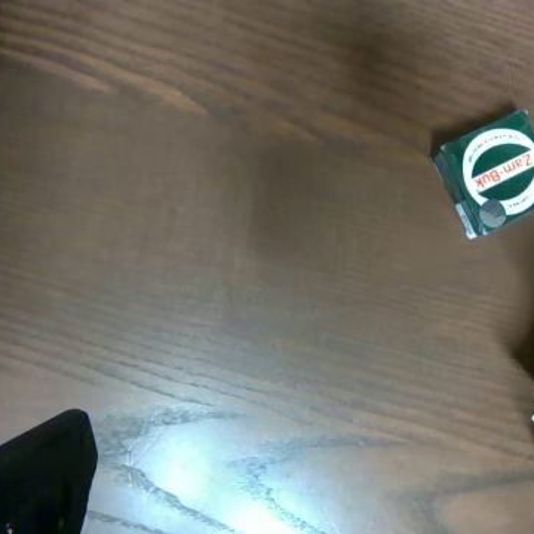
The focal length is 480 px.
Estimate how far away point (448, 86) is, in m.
0.33
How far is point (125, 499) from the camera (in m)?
0.29
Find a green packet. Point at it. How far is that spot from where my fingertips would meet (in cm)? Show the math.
Where the fingertips would meet: at (316, 438), depth ~ 9.5 cm
Green packet: at (500, 180), depth ~ 30.5 cm
Ahead = object depth - fingertip depth = 30.5 - 9.5 = 21.0 cm
Right of the fingertips ~ 11.5 cm
Down from the fingertips ~ -9.0 cm
Straight-line distance = sqrt(ahead**2 + right**2 + down**2) = sqrt(21.0**2 + 11.5**2 + (-9.0)**2) = 25.6 cm
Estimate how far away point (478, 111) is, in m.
0.33
